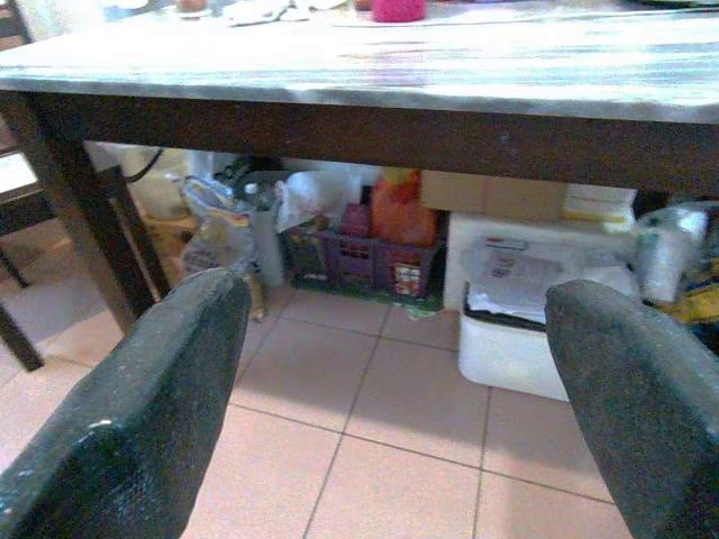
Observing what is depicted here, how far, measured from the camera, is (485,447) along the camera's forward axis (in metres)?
0.883

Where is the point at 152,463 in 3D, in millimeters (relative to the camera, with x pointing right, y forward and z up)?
(-28, 61, -27)

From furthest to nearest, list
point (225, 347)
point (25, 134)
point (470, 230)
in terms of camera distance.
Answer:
point (470, 230)
point (25, 134)
point (225, 347)

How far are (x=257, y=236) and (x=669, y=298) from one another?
90.5 cm

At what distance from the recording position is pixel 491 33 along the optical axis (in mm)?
566

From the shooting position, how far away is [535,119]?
1.361 ft

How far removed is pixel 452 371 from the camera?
1022mm

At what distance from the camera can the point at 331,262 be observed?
3.975ft

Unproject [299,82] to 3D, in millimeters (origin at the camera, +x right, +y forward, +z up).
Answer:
(-60, 454, 181)

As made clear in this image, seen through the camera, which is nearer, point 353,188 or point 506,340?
point 506,340

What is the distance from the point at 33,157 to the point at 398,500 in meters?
0.823

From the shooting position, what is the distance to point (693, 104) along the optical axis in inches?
13.85

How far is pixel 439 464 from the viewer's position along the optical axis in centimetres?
86.5

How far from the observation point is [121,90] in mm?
518

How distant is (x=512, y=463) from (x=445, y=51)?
72.9 cm

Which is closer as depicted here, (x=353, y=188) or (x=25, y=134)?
(x=25, y=134)

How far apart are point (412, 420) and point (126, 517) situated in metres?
0.934

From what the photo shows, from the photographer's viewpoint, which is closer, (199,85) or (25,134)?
(199,85)

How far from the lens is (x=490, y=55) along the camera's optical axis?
49.4cm

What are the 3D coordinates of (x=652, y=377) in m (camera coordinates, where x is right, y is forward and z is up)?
(0.043, 0.067, -0.017)

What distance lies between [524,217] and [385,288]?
15.81 inches

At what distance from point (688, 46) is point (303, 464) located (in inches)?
33.95

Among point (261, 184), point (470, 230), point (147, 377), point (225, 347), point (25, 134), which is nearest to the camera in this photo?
point (147, 377)
